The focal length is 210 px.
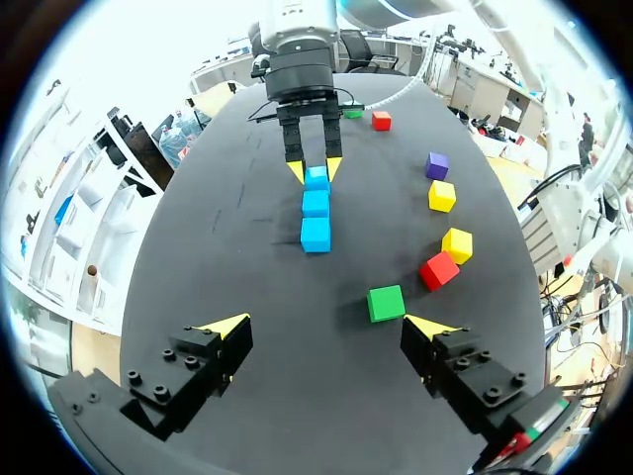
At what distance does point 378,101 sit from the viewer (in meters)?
0.428

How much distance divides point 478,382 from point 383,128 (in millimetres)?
415

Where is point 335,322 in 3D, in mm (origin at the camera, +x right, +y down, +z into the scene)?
(11, 84, 208)

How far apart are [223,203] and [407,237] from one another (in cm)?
27.9

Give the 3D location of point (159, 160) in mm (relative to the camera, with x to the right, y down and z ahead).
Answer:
(-1518, -743, 1345)

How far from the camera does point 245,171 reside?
33.3 centimetres

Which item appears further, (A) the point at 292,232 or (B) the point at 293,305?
(A) the point at 292,232

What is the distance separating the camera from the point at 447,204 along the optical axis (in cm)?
24.5

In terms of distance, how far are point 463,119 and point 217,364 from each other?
7.034 ft

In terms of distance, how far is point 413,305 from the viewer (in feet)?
0.681

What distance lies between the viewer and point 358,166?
12.25 inches

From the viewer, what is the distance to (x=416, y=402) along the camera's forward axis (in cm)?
15.5

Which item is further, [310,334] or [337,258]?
[337,258]

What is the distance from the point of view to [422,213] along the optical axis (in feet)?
0.858

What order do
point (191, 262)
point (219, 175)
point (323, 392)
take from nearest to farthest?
point (323, 392) < point (191, 262) < point (219, 175)

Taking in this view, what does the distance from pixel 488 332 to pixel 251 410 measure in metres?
0.288

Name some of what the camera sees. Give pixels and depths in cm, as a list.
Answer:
- green cube (385, 302): 18.5 cm

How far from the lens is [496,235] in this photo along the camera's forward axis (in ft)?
0.767
